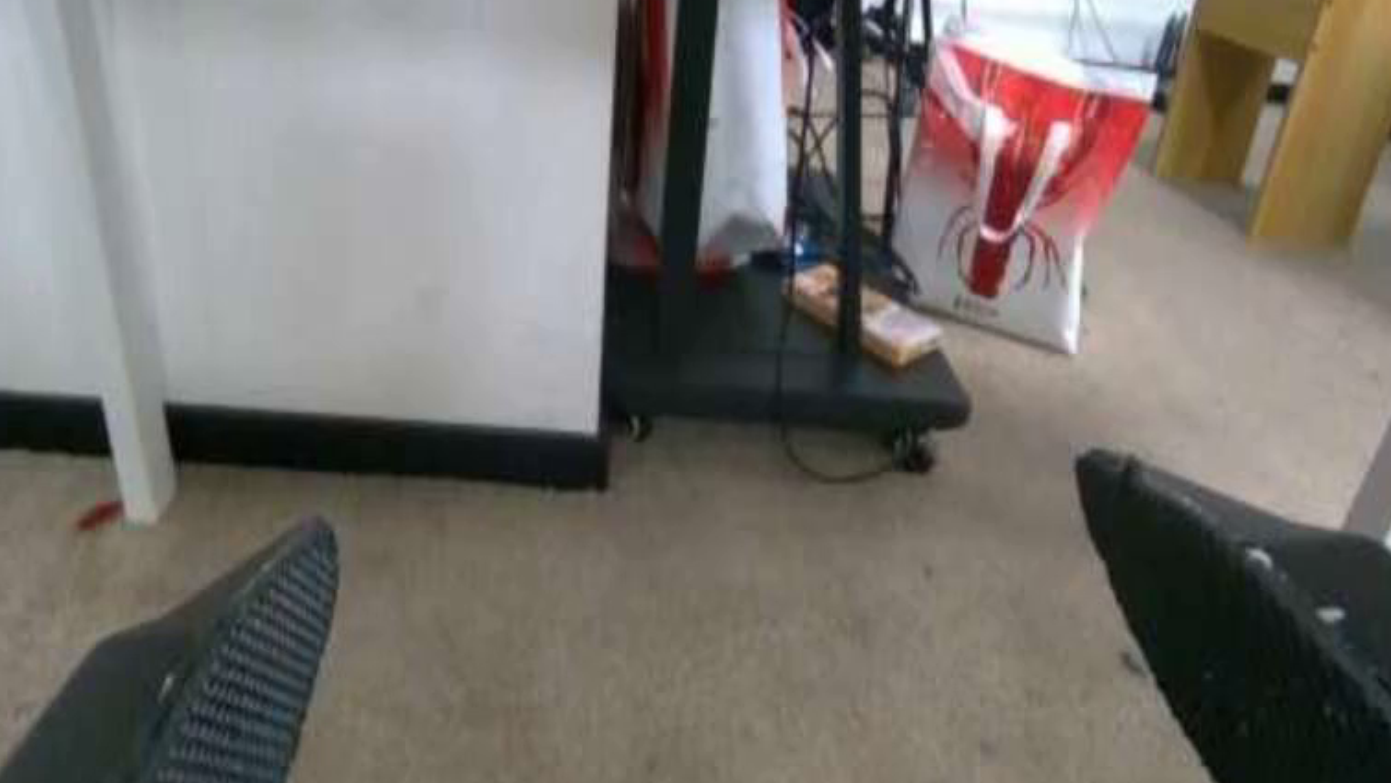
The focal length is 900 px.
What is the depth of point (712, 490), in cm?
95.8
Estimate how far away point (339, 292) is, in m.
0.852
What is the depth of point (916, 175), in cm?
130.5
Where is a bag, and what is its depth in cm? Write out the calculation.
Pixel: (1023, 148)
Edges: (908, 166), (1098, 211)
Size in pixels = sqrt((1098 - 908)^2 + (211 - 166)^2) = 195 px
Actual size ≈ 25.6 cm
Distance from the camera = focal length * actual size / size in pixels = 900 * 25.6 / 195 = 118.2 cm
